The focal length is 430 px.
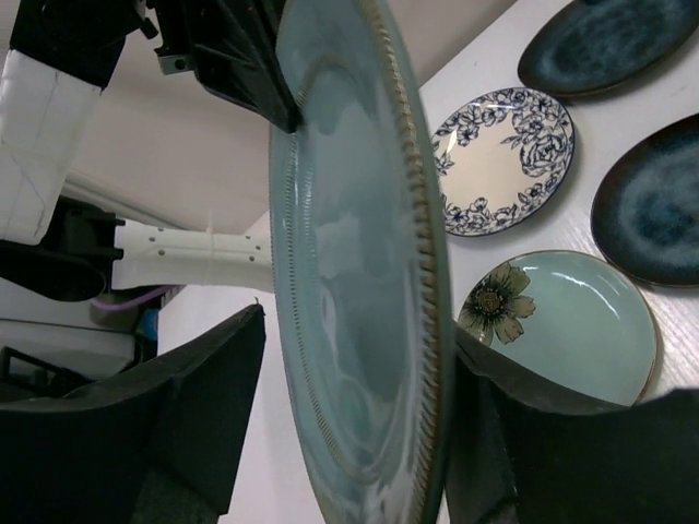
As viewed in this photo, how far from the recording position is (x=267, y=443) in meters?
0.672

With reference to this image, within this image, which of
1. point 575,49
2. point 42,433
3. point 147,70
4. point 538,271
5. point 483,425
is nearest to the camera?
point 42,433

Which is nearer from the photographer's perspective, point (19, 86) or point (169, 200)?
point (19, 86)

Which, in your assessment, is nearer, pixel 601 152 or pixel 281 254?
pixel 281 254

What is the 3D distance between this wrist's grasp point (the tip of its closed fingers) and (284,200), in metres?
0.119

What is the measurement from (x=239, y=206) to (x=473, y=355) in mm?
815

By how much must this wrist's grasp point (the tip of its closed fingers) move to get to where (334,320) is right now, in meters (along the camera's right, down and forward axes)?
(-0.005, 0.008, 0.040)

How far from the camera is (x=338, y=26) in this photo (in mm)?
128

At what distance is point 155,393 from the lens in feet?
0.240

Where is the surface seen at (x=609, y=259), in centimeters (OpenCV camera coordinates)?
(25.4, 0.0, 43.1)

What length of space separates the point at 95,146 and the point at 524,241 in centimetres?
65.9

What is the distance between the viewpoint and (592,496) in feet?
0.151

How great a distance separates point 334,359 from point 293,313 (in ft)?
0.214

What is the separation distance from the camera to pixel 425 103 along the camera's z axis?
70.1 cm

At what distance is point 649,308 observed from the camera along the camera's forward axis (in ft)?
1.300

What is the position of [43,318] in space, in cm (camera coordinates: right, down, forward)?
(-174.1, 32.8, 233.7)

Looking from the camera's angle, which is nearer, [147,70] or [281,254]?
[281,254]

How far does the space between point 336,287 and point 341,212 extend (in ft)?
0.108

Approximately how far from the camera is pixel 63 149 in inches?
13.09

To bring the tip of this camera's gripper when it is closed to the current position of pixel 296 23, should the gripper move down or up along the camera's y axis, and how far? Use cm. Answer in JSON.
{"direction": "up", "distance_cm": 11.1}

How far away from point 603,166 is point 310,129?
412 mm

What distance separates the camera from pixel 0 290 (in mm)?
2259

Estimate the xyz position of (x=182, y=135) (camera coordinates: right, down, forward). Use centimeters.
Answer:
(-29.2, -20.4, 70.7)

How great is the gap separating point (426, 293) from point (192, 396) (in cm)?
5.0

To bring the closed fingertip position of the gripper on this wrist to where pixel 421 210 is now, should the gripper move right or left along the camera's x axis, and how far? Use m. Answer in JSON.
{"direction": "right", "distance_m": 0.017}

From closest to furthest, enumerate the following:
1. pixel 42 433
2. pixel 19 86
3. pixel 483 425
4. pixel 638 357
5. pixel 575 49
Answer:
pixel 42 433
pixel 483 425
pixel 19 86
pixel 638 357
pixel 575 49

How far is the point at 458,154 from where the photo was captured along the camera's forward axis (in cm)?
61.1
